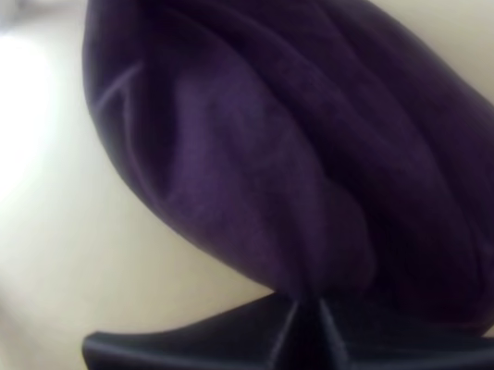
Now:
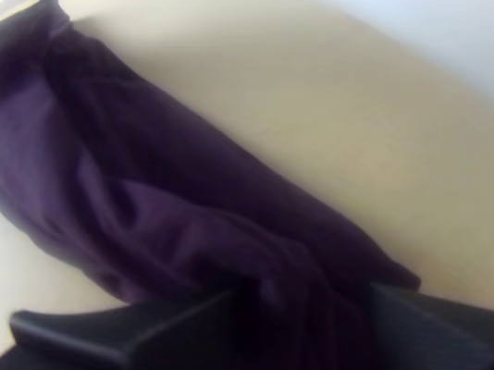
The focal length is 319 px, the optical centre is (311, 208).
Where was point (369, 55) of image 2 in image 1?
out of view
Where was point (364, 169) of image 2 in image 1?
out of view
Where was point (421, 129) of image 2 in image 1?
out of view
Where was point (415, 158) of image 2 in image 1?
out of view
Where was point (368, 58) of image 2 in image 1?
out of view
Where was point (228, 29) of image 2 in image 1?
out of view
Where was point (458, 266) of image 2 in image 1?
out of view
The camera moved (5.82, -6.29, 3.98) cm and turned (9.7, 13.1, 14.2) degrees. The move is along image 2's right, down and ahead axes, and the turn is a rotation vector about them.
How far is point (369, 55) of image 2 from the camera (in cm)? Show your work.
Match in image 1: out of view, so can't triangulate
Estimated depth ≈ 34.7 cm
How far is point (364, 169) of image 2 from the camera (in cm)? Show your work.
Match in image 1: out of view, so can't triangulate
Estimated depth ≈ 24.9 cm
